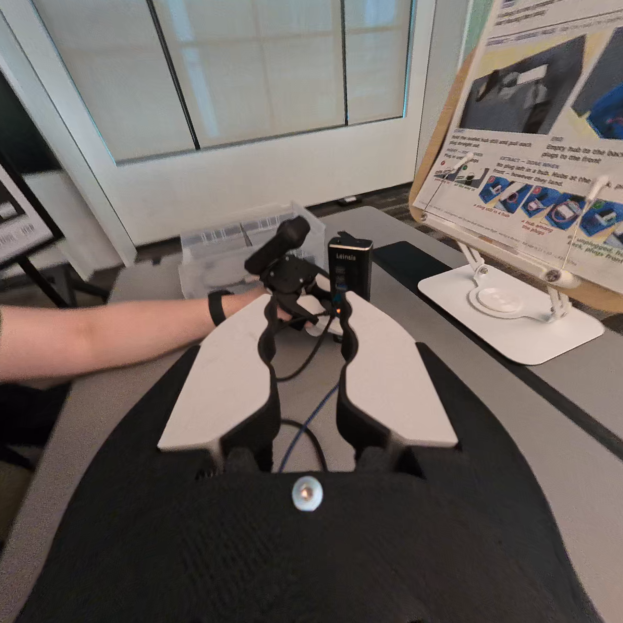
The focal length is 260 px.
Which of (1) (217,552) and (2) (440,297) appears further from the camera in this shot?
(2) (440,297)

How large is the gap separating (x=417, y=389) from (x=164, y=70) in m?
3.074

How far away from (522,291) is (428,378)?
49.2 centimetres

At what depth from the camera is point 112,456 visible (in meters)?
0.060

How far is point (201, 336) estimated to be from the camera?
0.424 metres

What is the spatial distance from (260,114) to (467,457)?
312.9 cm

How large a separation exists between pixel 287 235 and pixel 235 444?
265 millimetres

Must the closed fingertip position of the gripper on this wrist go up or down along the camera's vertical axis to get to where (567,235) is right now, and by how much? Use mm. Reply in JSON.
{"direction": "up", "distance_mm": 68}

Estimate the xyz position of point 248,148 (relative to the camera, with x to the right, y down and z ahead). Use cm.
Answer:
(-61.3, -158.2, 254.1)

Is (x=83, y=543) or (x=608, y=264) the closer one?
(x=83, y=543)

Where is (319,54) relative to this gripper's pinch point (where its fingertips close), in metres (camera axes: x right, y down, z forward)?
(0.071, -2.355, 2.259)

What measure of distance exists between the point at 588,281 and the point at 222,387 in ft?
1.106

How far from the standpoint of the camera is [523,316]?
15.85 inches

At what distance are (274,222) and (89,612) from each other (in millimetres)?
690

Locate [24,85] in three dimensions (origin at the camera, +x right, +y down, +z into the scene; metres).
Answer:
(-1.818, -1.430, 1.654)

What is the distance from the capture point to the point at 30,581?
229 millimetres

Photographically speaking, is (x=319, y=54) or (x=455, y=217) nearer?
(x=455, y=217)

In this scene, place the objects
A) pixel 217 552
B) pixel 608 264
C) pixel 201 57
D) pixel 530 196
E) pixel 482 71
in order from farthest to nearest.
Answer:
pixel 201 57
pixel 482 71
pixel 530 196
pixel 608 264
pixel 217 552

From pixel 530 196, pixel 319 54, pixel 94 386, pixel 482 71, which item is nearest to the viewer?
pixel 530 196

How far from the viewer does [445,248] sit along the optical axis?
0.603 metres

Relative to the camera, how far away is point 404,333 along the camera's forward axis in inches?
3.89

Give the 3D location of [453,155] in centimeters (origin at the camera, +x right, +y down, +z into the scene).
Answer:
(20.2, -22.2, 37.1)

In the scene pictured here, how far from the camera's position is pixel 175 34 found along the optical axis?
2.022 m

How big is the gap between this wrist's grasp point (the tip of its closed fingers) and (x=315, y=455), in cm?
21.6

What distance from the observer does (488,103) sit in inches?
12.78

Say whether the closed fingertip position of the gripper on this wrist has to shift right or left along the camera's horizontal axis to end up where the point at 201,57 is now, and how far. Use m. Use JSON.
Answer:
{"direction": "left", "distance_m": 0.904}

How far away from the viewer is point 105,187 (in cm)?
231.2
